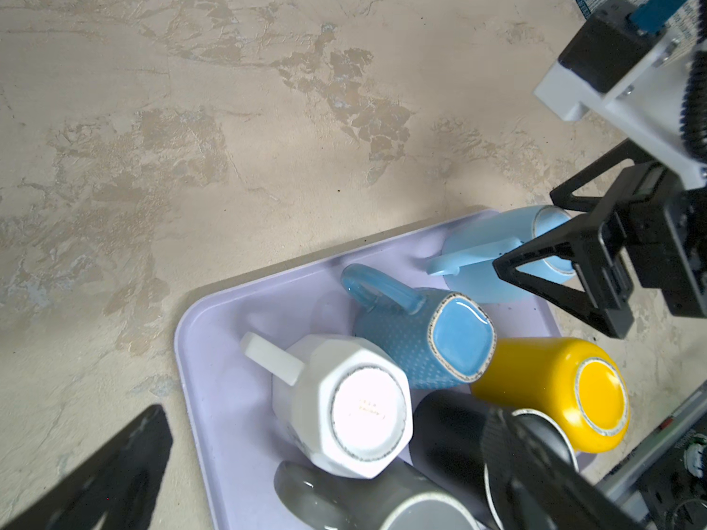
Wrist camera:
Operator: Is the white faceted ceramic mug @ column 339, row 384's center x pixel coordinate less than the dark mug @ column 450, row 414's?
Robot: yes
Operator: An arrow in the image starts at the yellow mug @ column 557, row 376 and ends at the white faceted ceramic mug @ column 339, row 384. Ignoring vertical movement, which way does it point, right or left?
Robot: left
Operator: For an arm entering from the left edge of the camera's view, which of the wide grey mug @ column 396, row 505 or the yellow mug @ column 557, row 376 is first in line?
Robot: the wide grey mug
Operator: A laser rangefinder at the camera fires one pulse that strikes both the dark mug @ column 450, row 414 and the white faceted ceramic mug @ column 339, row 384. Does the reflection off the dark mug @ column 450, row 414 come back earlier?
Robot: no
